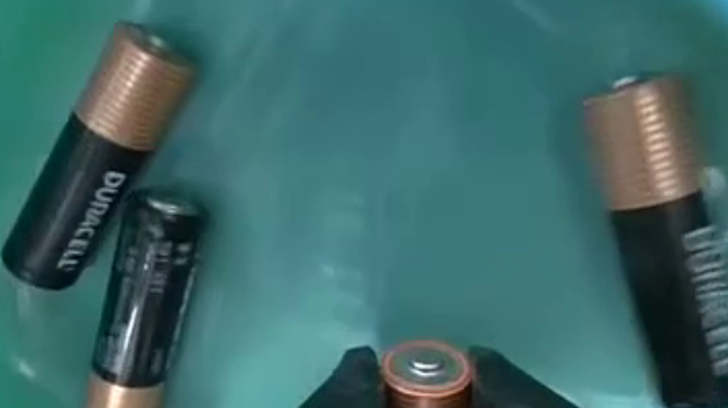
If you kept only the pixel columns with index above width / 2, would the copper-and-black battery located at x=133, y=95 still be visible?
no
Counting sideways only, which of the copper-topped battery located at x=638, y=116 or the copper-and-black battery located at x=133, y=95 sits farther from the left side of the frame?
the copper-topped battery
